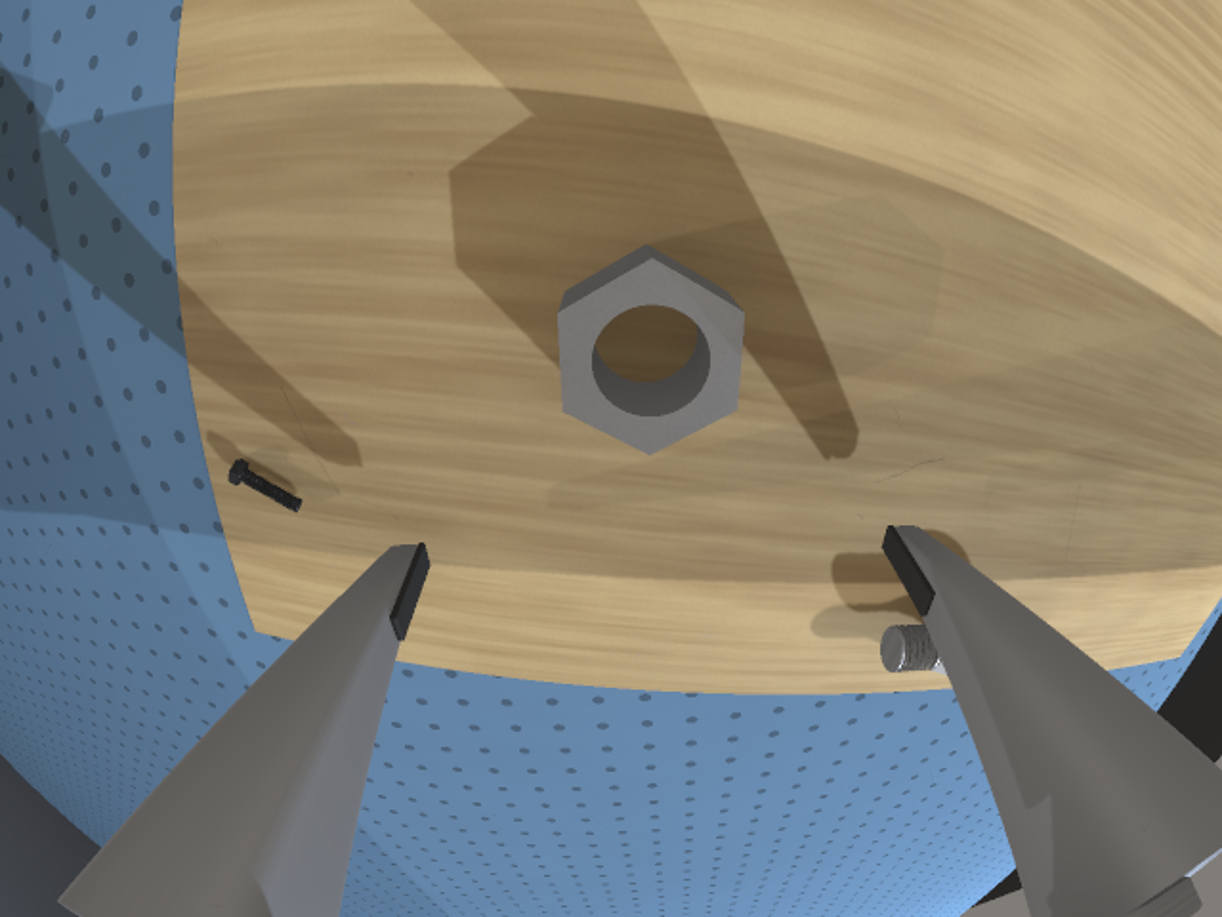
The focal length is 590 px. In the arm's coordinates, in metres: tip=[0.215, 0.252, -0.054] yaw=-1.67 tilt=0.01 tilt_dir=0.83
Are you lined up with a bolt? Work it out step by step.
Bolt: at (262, 486)
Where the gripper would land: (658, 516)
Gap right in the picture ≈ -0.098 m
Gap up in the picture ≈ 0.013 m
Picture right, in the arm's axes = (cos(yaw), sin(yaw)) = (cos(-1.67), sin(-1.67)) = (-0.099, -0.995)
Picture up, in the arm's axes = (-sin(yaw), cos(yaw)) = (0.995, -0.099)
Move = gap right × picture right + gap up × picture up = -0.098 × (-0.099, -0.995) + 0.013 × (0.995, -0.099) = (0.023, 0.096) m
New position = tip + move = (0.215, 0.252) + (0.023, 0.096) = (0.238, 0.348) m
Distance to move = √(0.023² + 0.096²) = 0.099 m
Lined up (within 0.02 m)? 0.099 ≥ 0.02, so no
